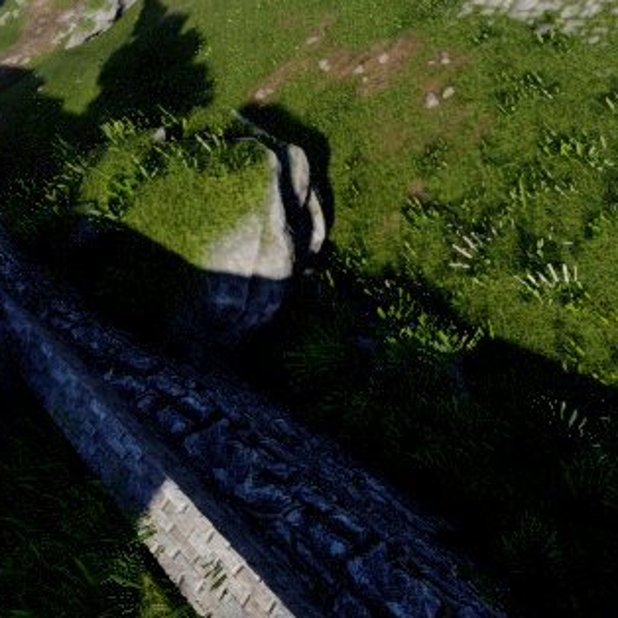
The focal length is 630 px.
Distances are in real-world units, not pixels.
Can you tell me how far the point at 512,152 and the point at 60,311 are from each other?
27.2 feet

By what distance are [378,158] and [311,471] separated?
26.4 feet

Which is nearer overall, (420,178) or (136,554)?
(136,554)

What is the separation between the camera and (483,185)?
36.6ft

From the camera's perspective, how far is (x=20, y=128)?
21.2 meters

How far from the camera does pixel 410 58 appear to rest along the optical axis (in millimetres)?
14272

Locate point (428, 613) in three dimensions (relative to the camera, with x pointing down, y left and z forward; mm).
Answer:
(2258, -854, 5365)

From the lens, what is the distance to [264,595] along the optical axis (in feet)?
15.4

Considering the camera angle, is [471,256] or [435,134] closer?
[471,256]

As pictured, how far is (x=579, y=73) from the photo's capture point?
1169 cm

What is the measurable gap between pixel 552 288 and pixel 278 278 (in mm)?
4118

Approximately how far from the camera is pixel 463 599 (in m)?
5.74

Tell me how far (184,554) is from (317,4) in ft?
53.9

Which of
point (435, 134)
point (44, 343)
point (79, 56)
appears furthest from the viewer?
point (79, 56)

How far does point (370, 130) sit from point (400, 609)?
34.4ft

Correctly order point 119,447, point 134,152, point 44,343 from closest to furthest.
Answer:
1. point 119,447
2. point 44,343
3. point 134,152

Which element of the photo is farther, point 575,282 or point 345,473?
point 575,282

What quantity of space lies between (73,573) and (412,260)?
7.97m

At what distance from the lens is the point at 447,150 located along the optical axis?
40.7 feet

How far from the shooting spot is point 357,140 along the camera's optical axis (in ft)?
45.5

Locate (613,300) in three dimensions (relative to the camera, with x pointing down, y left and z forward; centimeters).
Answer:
(-22, -421, 961)

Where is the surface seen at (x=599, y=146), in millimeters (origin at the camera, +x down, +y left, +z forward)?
(-2753, -4720, 10820)

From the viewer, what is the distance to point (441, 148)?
1251cm
